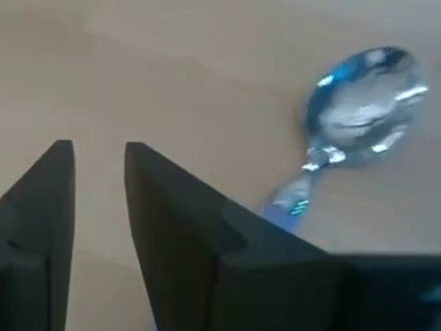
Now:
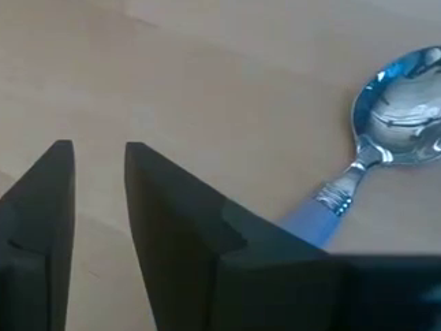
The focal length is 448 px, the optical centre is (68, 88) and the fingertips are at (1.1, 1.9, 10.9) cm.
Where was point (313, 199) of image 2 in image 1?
[270, 203]
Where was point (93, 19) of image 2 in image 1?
[53, 37]
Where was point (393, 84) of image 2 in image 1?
[338, 87]
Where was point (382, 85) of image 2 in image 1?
[329, 89]
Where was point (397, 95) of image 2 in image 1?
[343, 97]
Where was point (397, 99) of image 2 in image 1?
[343, 101]
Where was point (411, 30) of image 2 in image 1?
[353, 35]
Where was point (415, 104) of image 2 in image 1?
[359, 106]
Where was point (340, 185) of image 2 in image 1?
[295, 187]
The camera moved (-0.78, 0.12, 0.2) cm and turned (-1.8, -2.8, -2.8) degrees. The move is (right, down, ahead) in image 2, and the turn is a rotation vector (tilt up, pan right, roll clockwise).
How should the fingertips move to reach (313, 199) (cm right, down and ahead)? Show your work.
Same point in image 1: (270, 203)
Lens distortion: small
Corrected for the turn = (270, 203) rotated by (1.8, 2.8, 2.8) degrees = (290, 201)
Shift in x = 290 - 313 = -23 px
Pixels from centre = 290 - 68 = 222 px
Depth = (focal length * move right - pixels from centre * move ahead) / shift = (448 * (-0.78) - 222 * 0.2) / (-23) = (-349.44 - 44.4) / (-23) = -393.84 / (-23) = 17.1 cm
Right of the camera = (x - centre x) * depth / focal length = (313 - 68) * 17.1 / 448 = 9.4 cm
Down from the camera = (y - centre y) * depth / focal length = (199 - 88) * 17.1 / 448 = 4.2 cm
From the fingertips = (right, down, depth) - fingertips = (9.4, 4.2, 17.1) - (1.1, 1.9, 10.9) = (8.3, 2.3, 6.2) cm
If I closed now, would that point be between the fingertips? no
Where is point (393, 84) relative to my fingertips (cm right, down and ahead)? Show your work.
Same point in image 1: (338, 87)
Lens distortion: small
Corrected for the turn = (338, 87) rotated by (1.8, 2.8, 2.8) degrees = (369, 87)
Shift in x = 369 - 393 = -24 px
Pixels from centre = 369 - 68 = 301 px
Depth = (focal length * move right - pixels from centre * move ahead) / shift = (448 * (-0.78) - 301 * 0.2) / (-24) = (-349.44 - 60.2) / (-24) = -409.64 / (-24) = 17.1 cm
Right of the camera: about 12.6 cm
Down from the camera: about -0.2 cm
From the fingertips = (right, down, depth) - fingertips = (12.6, -0.2, 17.1) - (1.1, 1.9, 10.9) = (11.5, -2.1, 6.2) cm
If I closed now, would that point be between the fingertips? no
